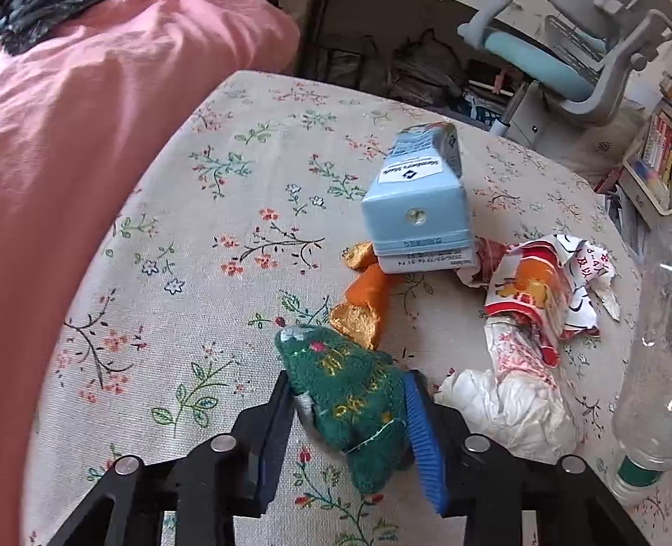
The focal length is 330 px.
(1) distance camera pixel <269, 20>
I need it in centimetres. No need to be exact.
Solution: ~42 centimetres
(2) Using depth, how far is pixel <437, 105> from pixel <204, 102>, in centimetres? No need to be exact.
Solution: ~132 centimetres
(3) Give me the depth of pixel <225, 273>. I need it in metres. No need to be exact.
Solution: ~0.16 metres
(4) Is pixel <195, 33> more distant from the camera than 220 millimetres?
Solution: yes
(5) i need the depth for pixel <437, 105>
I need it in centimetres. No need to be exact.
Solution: ~130 centimetres
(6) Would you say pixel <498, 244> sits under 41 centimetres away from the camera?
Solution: yes
